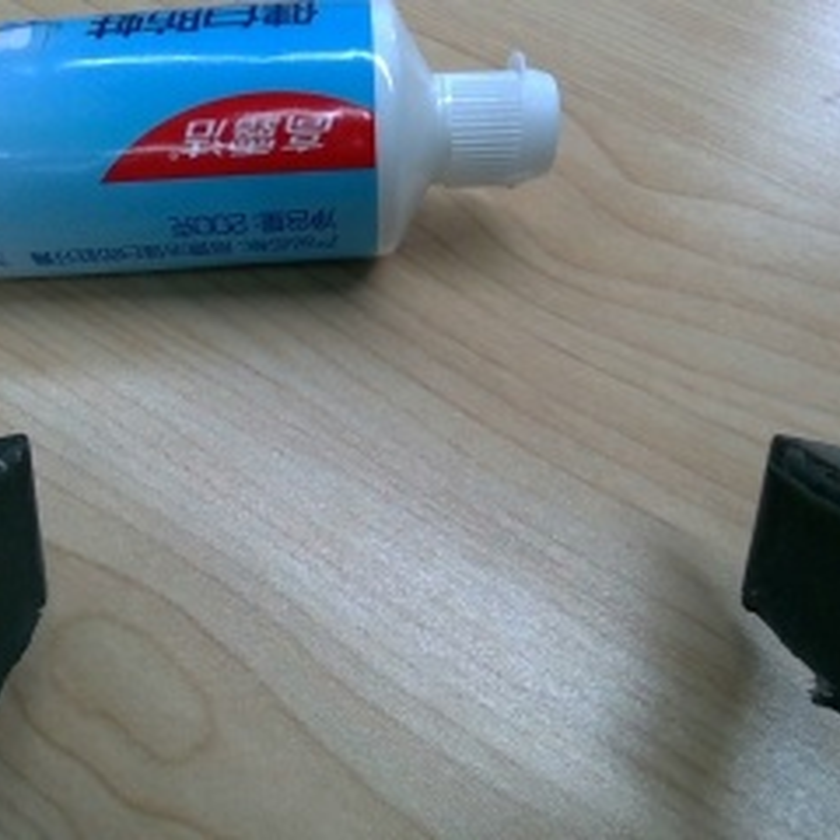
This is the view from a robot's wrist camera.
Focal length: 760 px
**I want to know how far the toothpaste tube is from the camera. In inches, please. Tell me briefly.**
4 in, roughly.

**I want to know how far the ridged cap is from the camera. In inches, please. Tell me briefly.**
The camera is 4 in from the ridged cap.

